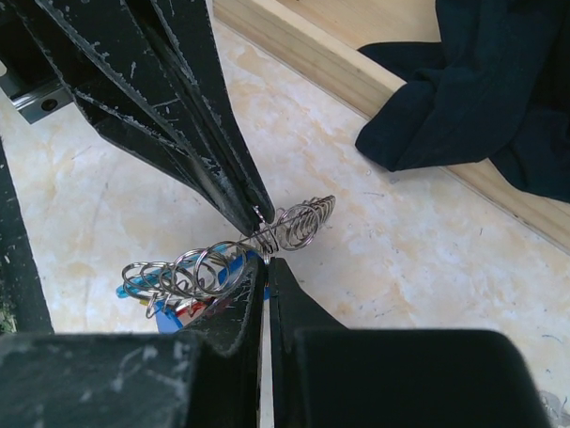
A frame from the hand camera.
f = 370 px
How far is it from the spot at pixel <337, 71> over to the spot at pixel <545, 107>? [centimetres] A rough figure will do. 18 cm
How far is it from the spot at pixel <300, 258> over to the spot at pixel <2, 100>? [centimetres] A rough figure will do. 31 cm
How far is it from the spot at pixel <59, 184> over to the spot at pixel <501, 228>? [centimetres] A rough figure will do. 40 cm
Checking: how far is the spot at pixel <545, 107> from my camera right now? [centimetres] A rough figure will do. 31 cm
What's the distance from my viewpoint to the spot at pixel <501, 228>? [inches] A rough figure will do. 13 in
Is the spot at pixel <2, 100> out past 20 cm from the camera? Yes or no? yes
